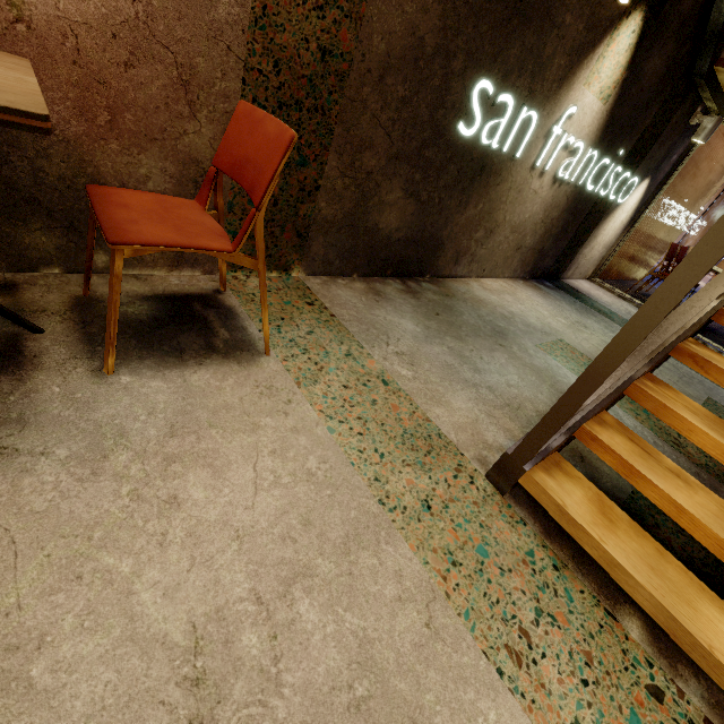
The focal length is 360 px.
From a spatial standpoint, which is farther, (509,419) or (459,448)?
(509,419)

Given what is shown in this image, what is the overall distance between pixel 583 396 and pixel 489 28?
211cm

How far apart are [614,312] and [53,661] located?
5335mm

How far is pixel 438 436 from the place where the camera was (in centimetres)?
156

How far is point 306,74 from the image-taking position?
1.62m

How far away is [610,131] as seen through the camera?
3.29m

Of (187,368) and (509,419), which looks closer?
(187,368)

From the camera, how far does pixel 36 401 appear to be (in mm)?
1081

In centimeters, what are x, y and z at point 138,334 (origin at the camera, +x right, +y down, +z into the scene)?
(-89, -11, 144)

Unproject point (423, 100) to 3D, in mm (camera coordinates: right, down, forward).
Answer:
(346, -1468, 2029)

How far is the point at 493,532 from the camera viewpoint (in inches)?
49.6

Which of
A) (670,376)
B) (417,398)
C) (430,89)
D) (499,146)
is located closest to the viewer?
(417,398)

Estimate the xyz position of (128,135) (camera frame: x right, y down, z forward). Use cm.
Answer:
(-91, -88, 141)

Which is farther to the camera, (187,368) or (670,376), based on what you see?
(670,376)

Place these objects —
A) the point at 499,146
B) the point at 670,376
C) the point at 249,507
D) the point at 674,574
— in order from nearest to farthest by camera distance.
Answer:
the point at 249,507
the point at 674,574
the point at 499,146
the point at 670,376

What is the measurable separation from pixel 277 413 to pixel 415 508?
23.5 inches

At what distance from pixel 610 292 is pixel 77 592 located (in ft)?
20.9

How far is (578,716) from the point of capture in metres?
0.91

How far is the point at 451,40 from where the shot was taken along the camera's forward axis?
6.24 feet

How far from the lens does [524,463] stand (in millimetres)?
1319

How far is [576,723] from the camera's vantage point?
89cm

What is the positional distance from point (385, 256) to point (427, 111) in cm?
90

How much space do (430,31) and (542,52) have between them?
38.5 inches
